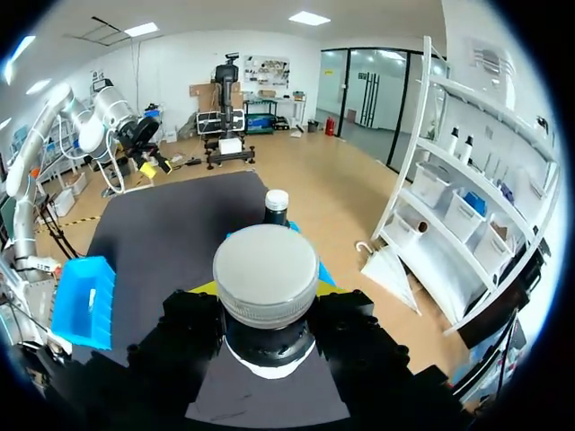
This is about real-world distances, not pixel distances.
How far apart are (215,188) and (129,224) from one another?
35.5cm

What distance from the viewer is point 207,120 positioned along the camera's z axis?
9.964 feet

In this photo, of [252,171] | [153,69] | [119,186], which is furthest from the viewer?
[153,69]

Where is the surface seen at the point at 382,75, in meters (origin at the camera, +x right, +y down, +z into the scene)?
(1.915, -2.435, 2.397)

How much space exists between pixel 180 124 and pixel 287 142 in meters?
2.305

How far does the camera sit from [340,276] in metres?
1.315

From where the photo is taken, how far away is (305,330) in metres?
0.084

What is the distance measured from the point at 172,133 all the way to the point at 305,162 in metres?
2.738

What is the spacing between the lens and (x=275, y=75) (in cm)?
354.7

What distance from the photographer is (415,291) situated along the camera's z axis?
1068mm

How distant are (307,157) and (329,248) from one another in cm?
179.7

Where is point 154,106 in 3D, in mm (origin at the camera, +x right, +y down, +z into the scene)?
(-2288, -1941, 2615)

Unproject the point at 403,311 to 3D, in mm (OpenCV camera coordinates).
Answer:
(924, 736, 1004)

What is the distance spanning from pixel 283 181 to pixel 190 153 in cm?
168.7

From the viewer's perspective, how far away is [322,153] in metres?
3.111

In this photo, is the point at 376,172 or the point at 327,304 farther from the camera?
the point at 376,172

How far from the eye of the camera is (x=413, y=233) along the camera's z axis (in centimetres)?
111.9

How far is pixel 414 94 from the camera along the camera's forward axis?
1990 mm

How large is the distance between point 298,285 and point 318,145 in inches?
144.49

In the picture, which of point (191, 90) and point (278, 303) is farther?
point (191, 90)

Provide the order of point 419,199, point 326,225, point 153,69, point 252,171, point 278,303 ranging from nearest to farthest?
point 278,303 < point 252,171 < point 419,199 < point 326,225 < point 153,69

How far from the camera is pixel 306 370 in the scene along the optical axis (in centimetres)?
25.0

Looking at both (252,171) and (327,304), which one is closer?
(327,304)
